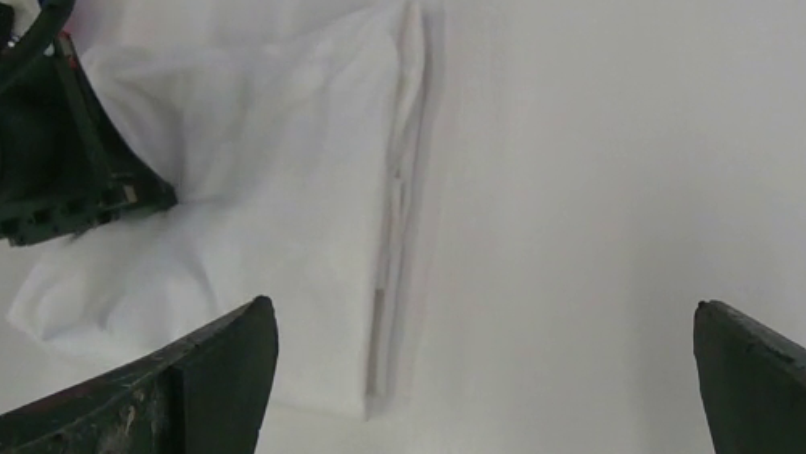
To line the gripper up with the shirt @ x=304, y=185, it needs to move 11 cm left.
The axial distance from the jaws to the shirt @ x=304, y=185 is 20 cm.
